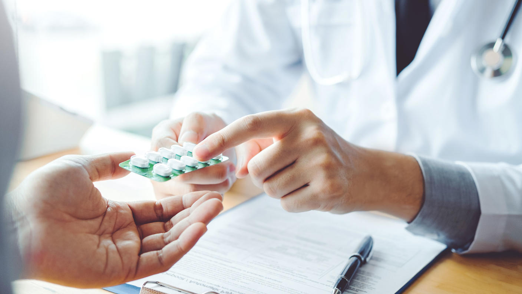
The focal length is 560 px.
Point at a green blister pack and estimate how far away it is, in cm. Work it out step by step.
Position in the image: (168, 162)
Edge pixels: (119, 166), (227, 157)
Apparent span = √((227 - 119)² + (166 - 157)²) = 108 px
Real span ≈ 8.0 cm
Distance from the camera = focal length · real span / apparent span = 560 · 8.0 / 108 = 41.5 cm
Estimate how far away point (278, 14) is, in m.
0.71
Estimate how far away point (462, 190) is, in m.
0.50
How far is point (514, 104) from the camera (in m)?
0.56
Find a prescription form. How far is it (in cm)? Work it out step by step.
Position in the image: (296, 251)
Edge pixels: (129, 283), (445, 246)
Apparent span = √((445 - 129)² + (283 - 246)²) = 318 px
Real span ≈ 26.4 cm
Distance from the camera = focal length · real span / apparent span = 560 · 26.4 / 318 = 46.5 cm
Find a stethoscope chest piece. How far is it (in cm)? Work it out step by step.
Position in the image: (492, 59)
Edge pixels: (472, 68), (511, 52)
Apparent span = √((511 - 472)² + (68 - 52)²) = 42 px
Real span ≈ 4.3 cm
Distance from the camera = focal length · real span / apparent span = 560 · 4.3 / 42 = 57.3 cm
